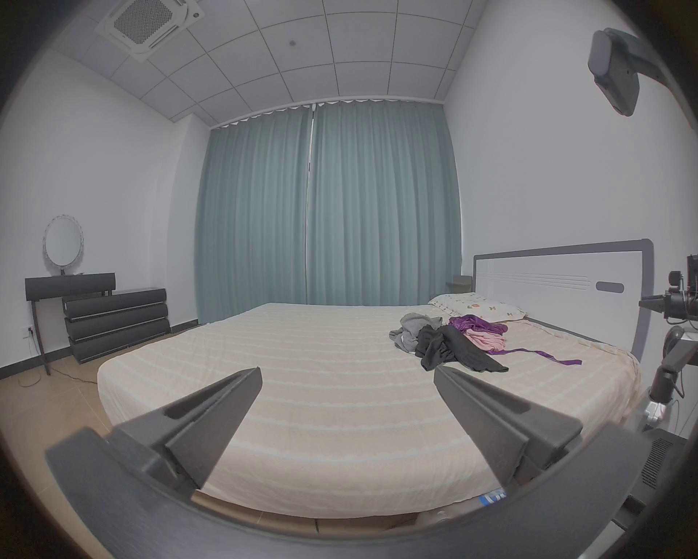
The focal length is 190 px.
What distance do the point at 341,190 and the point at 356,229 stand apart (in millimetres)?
454

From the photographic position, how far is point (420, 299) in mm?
1943

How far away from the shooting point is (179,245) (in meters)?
1.848

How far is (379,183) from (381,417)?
80.89 inches

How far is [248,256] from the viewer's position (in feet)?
6.709

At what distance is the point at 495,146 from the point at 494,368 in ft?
5.402

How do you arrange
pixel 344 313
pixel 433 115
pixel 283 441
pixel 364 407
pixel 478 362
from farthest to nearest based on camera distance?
pixel 433 115, pixel 344 313, pixel 478 362, pixel 364 407, pixel 283 441

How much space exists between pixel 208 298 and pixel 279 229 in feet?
4.500

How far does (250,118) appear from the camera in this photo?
6.416ft

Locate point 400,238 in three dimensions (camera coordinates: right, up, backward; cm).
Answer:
(54.9, 42.6, -191.1)

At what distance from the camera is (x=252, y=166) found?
1.979 meters

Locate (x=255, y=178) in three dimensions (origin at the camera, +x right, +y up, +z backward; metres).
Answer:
(-1.136, 1.235, -1.983)

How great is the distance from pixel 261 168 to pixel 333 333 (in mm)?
2165

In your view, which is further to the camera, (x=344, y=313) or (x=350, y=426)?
(x=344, y=313)

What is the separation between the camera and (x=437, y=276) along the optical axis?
191.8 centimetres

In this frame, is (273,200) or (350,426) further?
(273,200)

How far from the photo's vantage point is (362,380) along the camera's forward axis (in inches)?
20.17

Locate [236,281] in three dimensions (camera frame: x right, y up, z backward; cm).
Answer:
(-136.2, -1.9, -208.1)

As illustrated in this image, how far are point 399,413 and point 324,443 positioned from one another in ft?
0.596

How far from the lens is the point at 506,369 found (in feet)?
1.530

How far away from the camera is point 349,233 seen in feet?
6.386

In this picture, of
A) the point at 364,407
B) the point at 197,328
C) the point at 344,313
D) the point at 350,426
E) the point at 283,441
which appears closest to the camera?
the point at 283,441

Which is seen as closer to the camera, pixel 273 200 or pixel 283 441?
pixel 283 441
